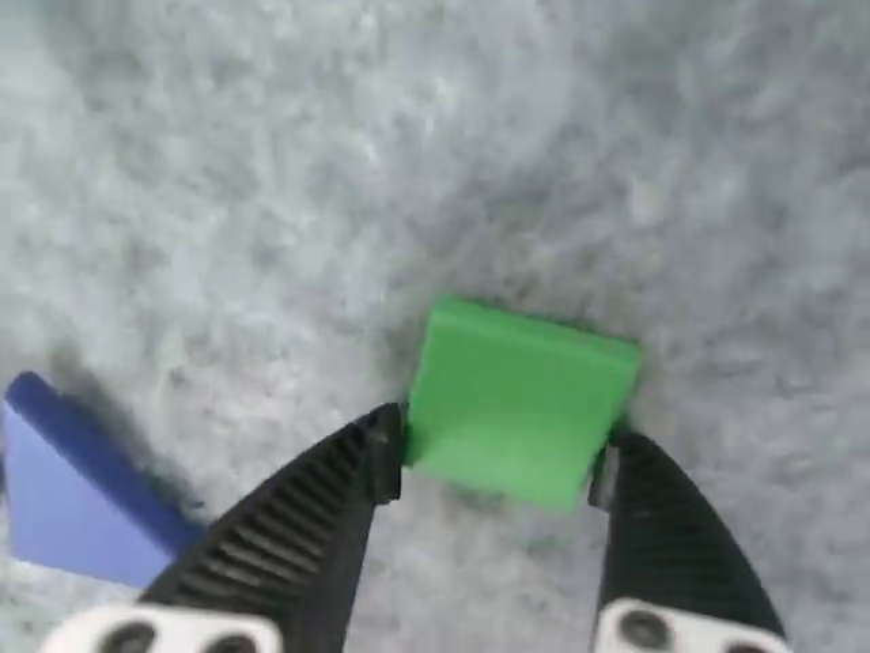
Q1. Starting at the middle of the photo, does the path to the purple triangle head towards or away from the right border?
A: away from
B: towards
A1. A

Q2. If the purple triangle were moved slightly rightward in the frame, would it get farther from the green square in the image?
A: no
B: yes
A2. A

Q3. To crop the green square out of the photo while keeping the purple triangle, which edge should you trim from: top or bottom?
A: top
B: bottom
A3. A

